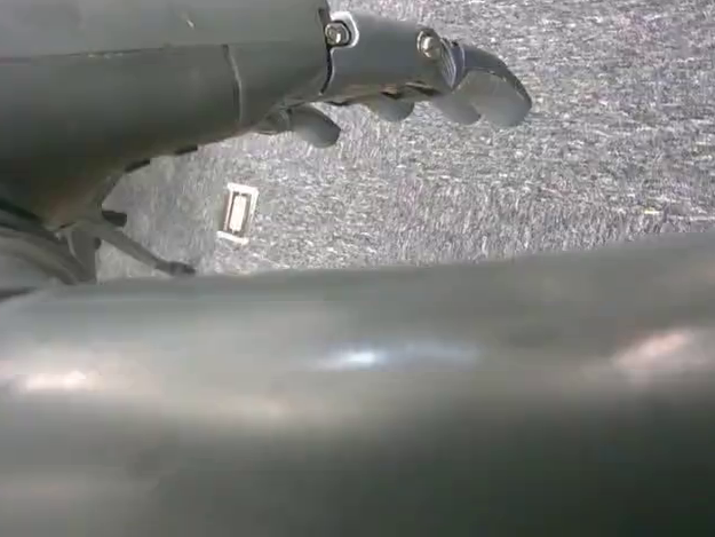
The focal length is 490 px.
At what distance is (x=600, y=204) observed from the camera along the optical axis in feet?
1.448

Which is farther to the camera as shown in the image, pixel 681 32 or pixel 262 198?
pixel 262 198

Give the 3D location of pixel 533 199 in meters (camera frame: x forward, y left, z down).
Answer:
(0.489, -0.182, -0.071)

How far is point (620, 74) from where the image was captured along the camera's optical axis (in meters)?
0.434

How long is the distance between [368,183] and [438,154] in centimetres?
11.1

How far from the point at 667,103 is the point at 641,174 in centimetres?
6.5

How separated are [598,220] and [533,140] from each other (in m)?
0.111

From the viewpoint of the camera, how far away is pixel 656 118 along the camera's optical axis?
41.1cm

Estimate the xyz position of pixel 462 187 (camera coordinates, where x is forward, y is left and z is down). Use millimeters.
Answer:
(549, -121, -93)

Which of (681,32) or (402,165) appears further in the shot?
(402,165)

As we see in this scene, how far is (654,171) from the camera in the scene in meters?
0.409

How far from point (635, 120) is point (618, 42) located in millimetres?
80

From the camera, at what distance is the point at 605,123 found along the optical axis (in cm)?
44.1

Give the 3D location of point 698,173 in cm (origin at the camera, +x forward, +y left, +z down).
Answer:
(38.6, -29.1, -8.2)

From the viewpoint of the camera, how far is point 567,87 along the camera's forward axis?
18.44 inches

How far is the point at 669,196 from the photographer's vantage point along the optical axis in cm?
40.0

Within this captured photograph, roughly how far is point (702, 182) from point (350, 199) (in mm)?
415

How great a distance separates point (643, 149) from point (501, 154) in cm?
14.5

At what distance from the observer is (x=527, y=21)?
50.3 cm

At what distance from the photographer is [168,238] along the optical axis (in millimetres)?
984
